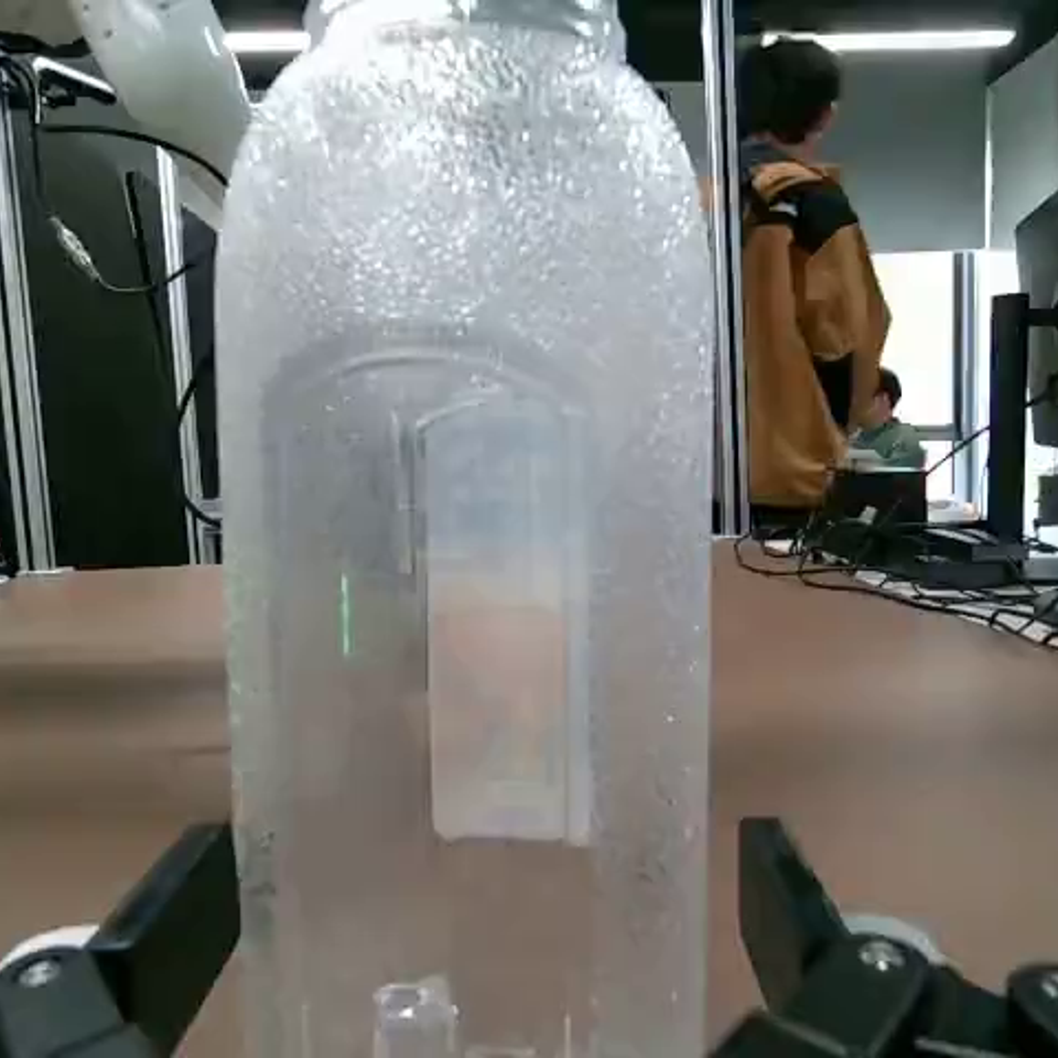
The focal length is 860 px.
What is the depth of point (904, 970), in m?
0.094
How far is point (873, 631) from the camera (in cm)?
72.9
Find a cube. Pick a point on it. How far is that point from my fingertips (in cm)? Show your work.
Where the fingertips would meet: pixel (496, 832), depth ~ 15.6 cm
Cube: pixel (415, 1021), depth ~ 13.2 cm
Forward = object depth - fingertip depth = 13.2 - 15.6 = -2.4 cm
Right of the fingertips ~ -1.1 cm
Down from the fingertips ~ 2.1 cm
Straight-line distance = sqrt(forward**2 + right**2 + down**2) = sqrt((-2.4)**2 + (-1.1)**2 + 2.1**2) = 3.4 cm
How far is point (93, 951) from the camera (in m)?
0.104
